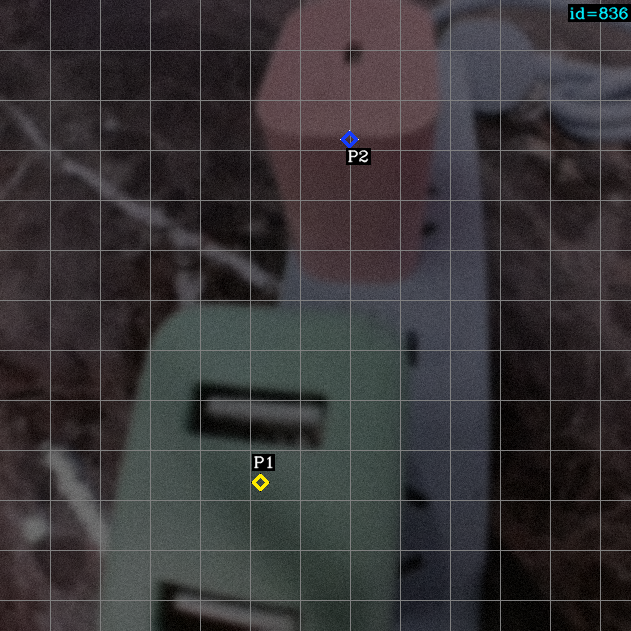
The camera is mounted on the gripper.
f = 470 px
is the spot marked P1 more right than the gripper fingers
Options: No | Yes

No

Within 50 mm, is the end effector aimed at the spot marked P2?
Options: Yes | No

No

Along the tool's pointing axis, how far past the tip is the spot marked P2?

6 mm

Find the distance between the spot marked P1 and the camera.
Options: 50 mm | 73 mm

50 mm

